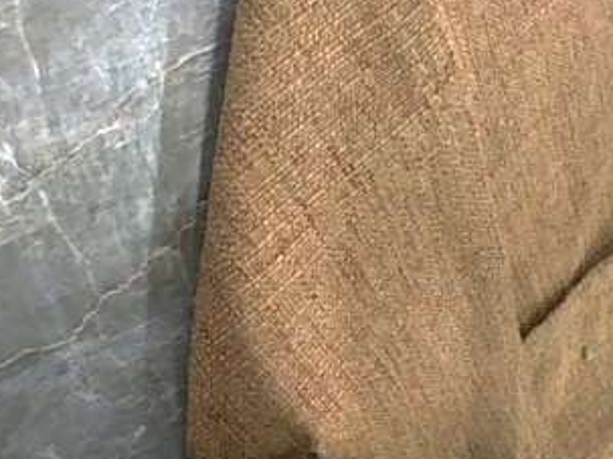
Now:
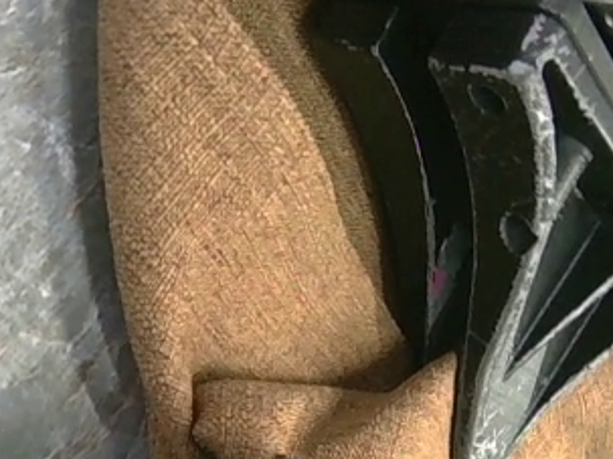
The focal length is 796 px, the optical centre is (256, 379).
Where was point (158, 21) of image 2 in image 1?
moved
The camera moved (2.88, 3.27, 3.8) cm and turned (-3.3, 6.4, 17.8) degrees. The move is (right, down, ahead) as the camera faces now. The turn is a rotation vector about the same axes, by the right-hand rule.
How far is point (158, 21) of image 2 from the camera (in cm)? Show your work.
Same point in image 1: it moved, so can't triangulate
Depth ≈ 13.4 cm
